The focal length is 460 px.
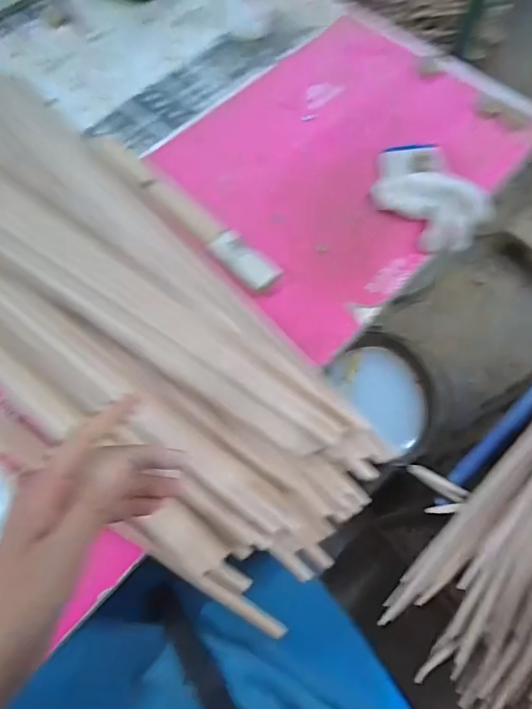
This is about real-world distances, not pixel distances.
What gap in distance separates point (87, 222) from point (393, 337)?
0.684 meters

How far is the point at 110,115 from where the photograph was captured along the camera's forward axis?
60.1 cm

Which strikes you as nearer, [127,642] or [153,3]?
[127,642]

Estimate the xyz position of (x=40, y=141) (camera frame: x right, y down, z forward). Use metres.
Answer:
(-0.273, -0.258, 0.557)

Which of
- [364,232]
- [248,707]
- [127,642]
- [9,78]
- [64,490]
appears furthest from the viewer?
[9,78]

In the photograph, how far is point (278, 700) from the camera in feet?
1.151

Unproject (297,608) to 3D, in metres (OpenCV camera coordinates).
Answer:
(0.031, 0.249, 0.449)

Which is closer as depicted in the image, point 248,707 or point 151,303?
point 248,707

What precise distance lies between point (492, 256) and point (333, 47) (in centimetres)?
76.6

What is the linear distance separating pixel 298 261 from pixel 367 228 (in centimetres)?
9.5

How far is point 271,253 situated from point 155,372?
0.182 metres

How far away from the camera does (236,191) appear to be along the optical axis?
0.536 metres

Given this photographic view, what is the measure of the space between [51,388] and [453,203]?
48.4 centimetres

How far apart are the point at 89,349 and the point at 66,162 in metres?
0.256

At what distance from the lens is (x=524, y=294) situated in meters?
1.257

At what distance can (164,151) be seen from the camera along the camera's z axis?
1.891 ft

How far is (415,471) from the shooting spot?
0.608 meters

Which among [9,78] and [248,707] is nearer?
[248,707]

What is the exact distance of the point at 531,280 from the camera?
1254 mm

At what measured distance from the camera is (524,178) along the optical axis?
134.8 cm

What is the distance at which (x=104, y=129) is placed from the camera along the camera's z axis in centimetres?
59.0

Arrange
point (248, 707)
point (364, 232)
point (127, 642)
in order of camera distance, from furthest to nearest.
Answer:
point (364, 232)
point (127, 642)
point (248, 707)

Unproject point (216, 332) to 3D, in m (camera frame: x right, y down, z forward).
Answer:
(-0.050, -0.022, 0.464)
